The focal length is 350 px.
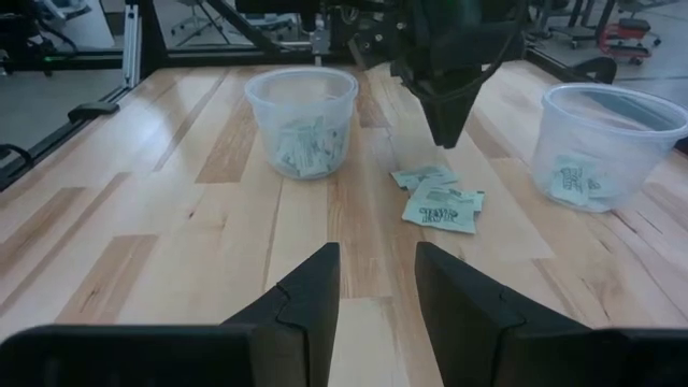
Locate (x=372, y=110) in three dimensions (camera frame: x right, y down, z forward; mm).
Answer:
(38, -121, 498)

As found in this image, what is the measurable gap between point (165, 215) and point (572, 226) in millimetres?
357

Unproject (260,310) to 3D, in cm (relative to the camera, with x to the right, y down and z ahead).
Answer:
(-1.6, 2.1, 6.4)

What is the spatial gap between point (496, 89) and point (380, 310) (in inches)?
18.50

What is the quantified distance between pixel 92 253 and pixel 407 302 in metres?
0.247

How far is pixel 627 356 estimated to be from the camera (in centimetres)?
3.6

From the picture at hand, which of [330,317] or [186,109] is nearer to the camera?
[330,317]

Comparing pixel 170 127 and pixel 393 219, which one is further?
pixel 170 127

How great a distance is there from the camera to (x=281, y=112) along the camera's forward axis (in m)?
0.294

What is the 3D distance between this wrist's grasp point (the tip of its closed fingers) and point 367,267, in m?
0.157

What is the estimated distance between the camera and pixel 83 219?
1.004 feet

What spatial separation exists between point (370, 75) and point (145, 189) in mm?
424

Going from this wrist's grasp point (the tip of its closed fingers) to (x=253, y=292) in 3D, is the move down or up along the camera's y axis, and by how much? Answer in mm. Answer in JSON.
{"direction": "down", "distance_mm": 50}

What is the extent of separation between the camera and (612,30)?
3576 mm

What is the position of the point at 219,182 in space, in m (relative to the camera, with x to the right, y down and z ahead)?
(-0.128, -0.013, 0.353)

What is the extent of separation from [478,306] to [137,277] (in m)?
0.261

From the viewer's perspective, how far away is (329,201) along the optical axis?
32.6 centimetres

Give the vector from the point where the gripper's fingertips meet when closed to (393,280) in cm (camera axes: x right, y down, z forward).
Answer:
(2.4, 4.3, 14.3)

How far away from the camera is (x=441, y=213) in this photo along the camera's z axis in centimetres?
30.8

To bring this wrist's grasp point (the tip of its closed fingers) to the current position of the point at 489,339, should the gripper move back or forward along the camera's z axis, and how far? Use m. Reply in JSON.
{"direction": "back", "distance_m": 0.047}

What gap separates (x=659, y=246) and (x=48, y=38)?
100.9cm

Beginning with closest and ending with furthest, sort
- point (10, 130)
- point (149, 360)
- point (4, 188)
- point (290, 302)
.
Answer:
1. point (149, 360)
2. point (290, 302)
3. point (4, 188)
4. point (10, 130)

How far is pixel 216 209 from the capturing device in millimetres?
318

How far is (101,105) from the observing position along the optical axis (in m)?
0.502

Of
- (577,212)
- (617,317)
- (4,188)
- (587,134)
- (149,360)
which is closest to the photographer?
(149,360)

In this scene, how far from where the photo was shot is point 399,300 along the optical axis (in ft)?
0.779

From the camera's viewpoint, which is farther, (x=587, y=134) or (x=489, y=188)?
(x=489, y=188)
